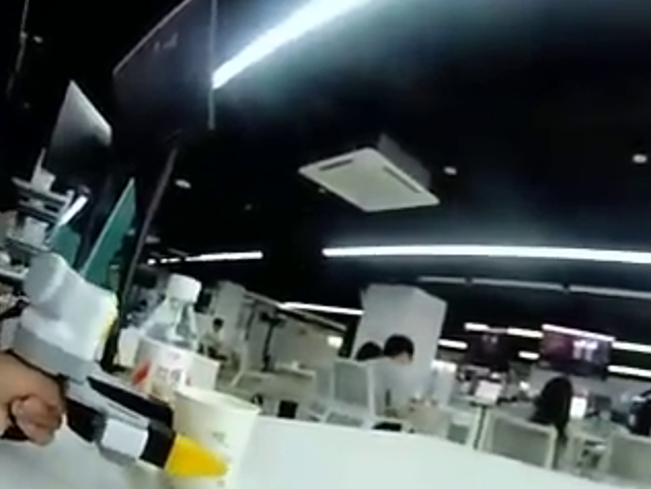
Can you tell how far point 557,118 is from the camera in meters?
Around 2.59 meters
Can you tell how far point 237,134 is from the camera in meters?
Around 4.12 meters
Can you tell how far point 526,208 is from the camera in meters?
Around 3.71 meters
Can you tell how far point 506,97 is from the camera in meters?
Around 2.64 meters
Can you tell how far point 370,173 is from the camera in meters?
Around 3.70 meters
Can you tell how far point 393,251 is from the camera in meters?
Around 4.83 meters
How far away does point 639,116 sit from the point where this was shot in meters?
Around 2.20 meters
